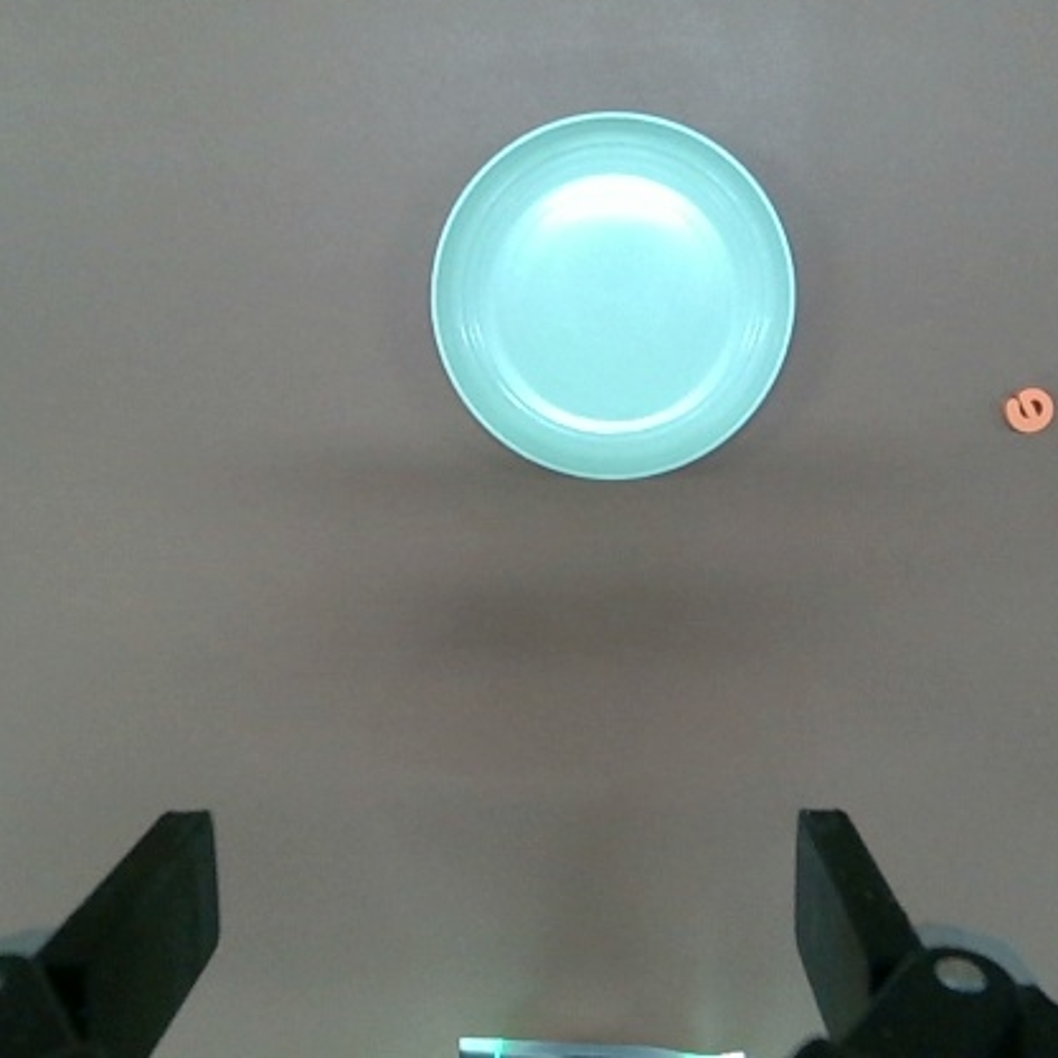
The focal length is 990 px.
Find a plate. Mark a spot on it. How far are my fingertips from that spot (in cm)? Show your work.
Where the fingertips would meet: pixel (509, 832), depth ≈ 16.4 cm
Plate: pixel (610, 265), depth ≈ 55.0 cm
Forward = object depth - fingertip depth = 55.0 - 16.4 = 38.6 cm
Right of the fingertips ≈ 3.2 cm
Down from the fingertips ≈ -17.1 cm
Distance = sqrt(forward^2 + right^2 + down^2) = sqrt(38.6^2 + 3.2^2 + (-17.1)^2) = 42.3 cm
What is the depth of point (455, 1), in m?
0.528
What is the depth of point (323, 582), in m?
0.600
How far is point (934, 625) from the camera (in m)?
0.590
